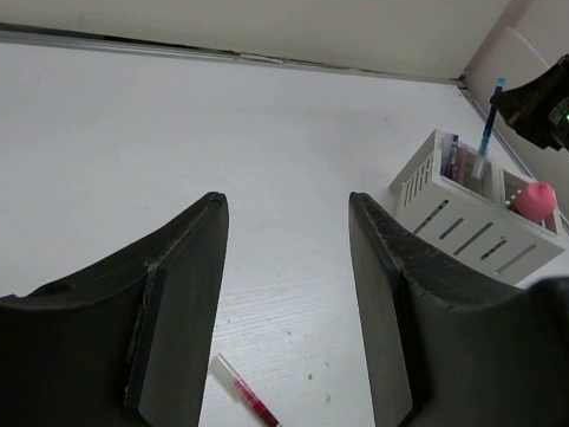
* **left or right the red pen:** left
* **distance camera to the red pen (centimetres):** 42
